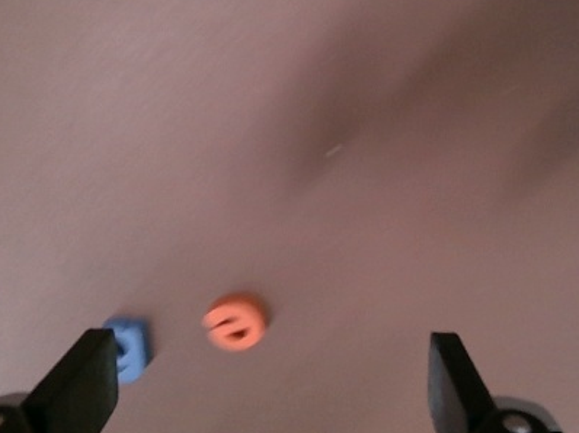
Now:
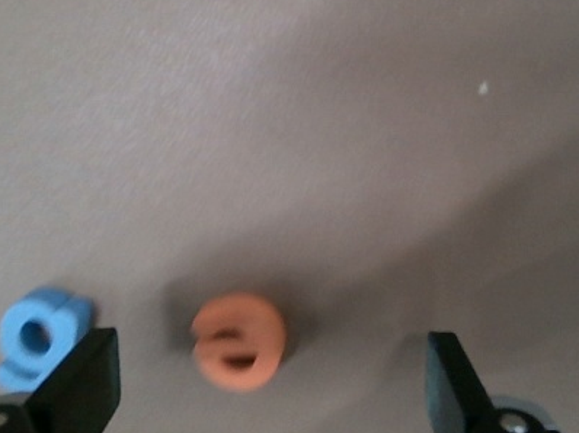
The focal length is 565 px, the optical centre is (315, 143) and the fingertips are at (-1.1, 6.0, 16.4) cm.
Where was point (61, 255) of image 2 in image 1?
[122, 288]
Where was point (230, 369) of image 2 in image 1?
[233, 339]
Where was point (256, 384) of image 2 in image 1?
[251, 344]
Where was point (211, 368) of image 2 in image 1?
[221, 340]
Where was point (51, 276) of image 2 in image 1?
[117, 306]
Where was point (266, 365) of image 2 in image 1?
[256, 333]
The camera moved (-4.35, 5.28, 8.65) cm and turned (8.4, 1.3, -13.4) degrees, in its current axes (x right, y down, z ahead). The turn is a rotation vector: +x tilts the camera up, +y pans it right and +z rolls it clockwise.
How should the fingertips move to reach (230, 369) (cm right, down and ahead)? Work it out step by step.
Same point in image 1: (233, 339)
Lens distortion: small
With the camera's turn undone = (233, 339) rotated by (-8.4, -1.3, 13.4) degrees = (158, 410)
Shift in x = 158 − 230 = -72 px
Pixels from centre = 158 − 315 = -157 px
Depth = (focal length × move right − pixels from centre × move ahead) ÷ shift = (565 × (-4.35) − (-157) × 8.65) ÷ (-72) = (-2457.75 − (-1358.05)) ÷ (-72) = -1099.7 ÷ (-72) = 15.3 cm
Right of the camera = (x − centre x) × depth ÷ focal length = (230 − 315) × 15.3 ÷ 565 = -2.3 cm
Down from the camera = (y − centre y) × depth ÷ focal length = (369 − 143) × 15.3 ÷ 565 = 6.1 cm
Offset = (right, down, depth) − fingertips = (-2.3, 6.1, 15.3) − (-1.1, 6.0, 16.4) = (-1.2, 0.1, -1.1) cm
Between the fingers? yes
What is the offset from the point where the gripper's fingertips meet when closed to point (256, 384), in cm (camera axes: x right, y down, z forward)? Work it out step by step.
Same point in image 1: (251, 344)
Lens distortion: small
With the camera's turn undone = (251, 344) rotated by (-8.4, -1.3, 13.4) degrees = (175, 419)
Shift in x = 175 − 256 = -81 px
Pixels from centre = 175 − 315 = -140 px
Depth = (focal length × move right − pixels from centre × move ahead) ÷ shift = (565 × (-4.35) − (-140) × 8.65) ÷ (-81) = (-2457.75 − (-1211)) ÷ (-81) = -1246.75 ÷ (-81) = 15.4 cm
Right of the camera = (x − centre x) × depth ÷ focal length = (256 − 315) × 15.4 ÷ 565 = -1.6 cm
Down from the camera = (y − centre y) × depth ÷ focal length = (384 − 143) × 15.4 ÷ 565 = 6.6 cm
Offset = (right, down, depth) − fingertips = (-1.6, 6.6, 15.4) − (-1.1, 6.0, 16.4) = (-0.5, 0.6, -1.0) cm
Between the fingers? yes
